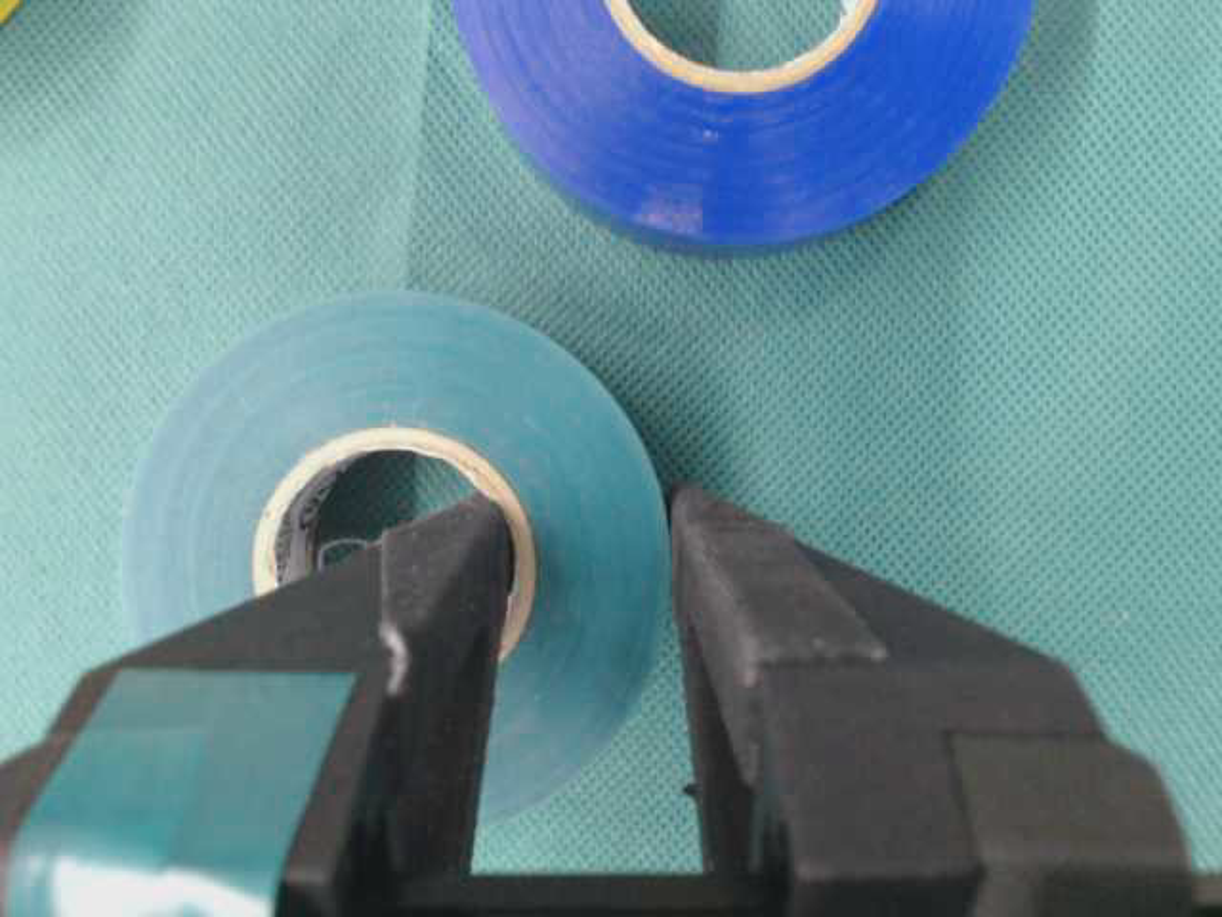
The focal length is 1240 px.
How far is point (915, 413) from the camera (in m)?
0.18
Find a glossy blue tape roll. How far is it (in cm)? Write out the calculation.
Location: (701, 157)
Edges: (505, 124), (976, 124)
Size in the image = 976 − 505 = 471 px
True size ≈ 6.0 cm
Depth = focal length × true size / size in the image = 1240 × 6.0 / 471 = 15.8 cm
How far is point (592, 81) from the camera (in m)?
0.16
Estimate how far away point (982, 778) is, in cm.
7.8
